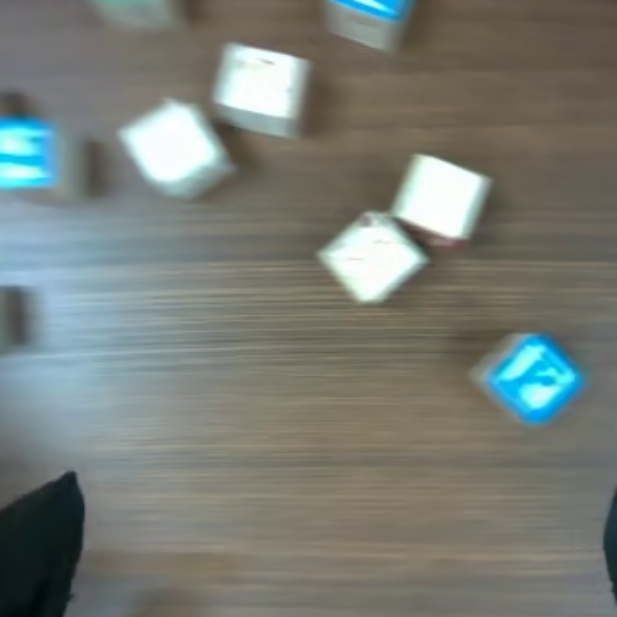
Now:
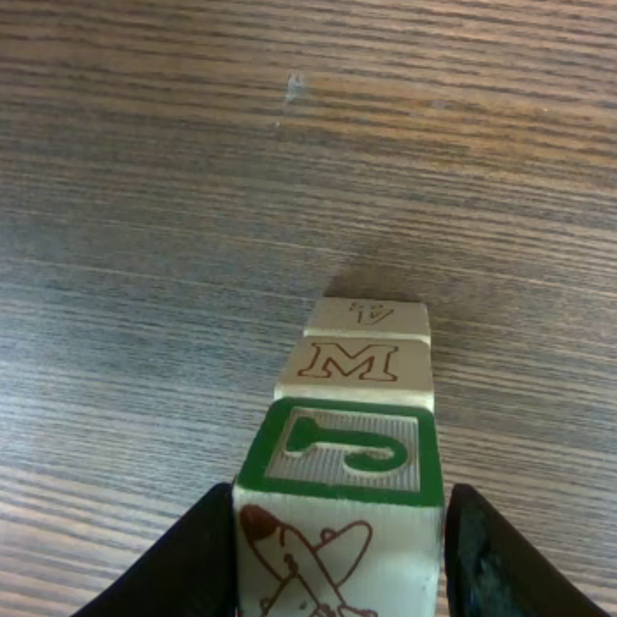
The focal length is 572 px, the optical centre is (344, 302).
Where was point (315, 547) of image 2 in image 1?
out of view
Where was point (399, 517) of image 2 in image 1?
out of view
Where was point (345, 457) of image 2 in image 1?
out of view
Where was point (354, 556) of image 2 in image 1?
out of view
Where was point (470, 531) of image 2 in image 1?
on the gripper
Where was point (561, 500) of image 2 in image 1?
out of view
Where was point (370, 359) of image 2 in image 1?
out of view
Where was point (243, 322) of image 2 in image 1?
out of view
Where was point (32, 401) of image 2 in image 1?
out of view
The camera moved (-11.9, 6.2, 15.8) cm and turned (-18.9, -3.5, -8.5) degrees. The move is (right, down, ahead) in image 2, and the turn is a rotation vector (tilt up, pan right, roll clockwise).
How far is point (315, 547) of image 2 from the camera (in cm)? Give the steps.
In image 1: out of view, so can't triangulate
Estimated depth ≈ 7.7 cm
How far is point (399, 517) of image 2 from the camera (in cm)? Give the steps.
In image 1: out of view, so can't triangulate
Estimated depth ≈ 7.6 cm
